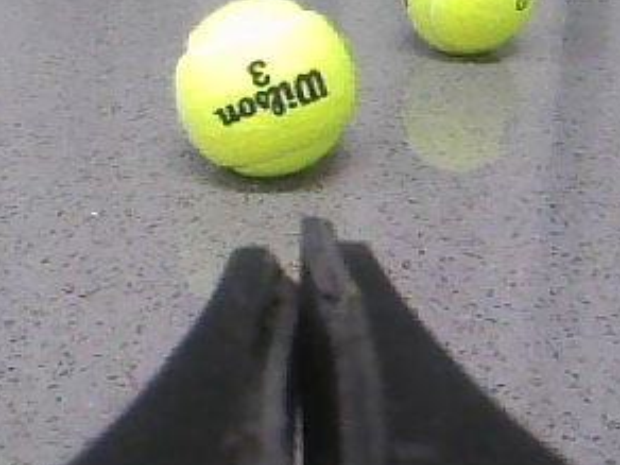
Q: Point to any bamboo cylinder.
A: Not found
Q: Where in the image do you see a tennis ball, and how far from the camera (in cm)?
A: [266, 88], 36.2 centimeters
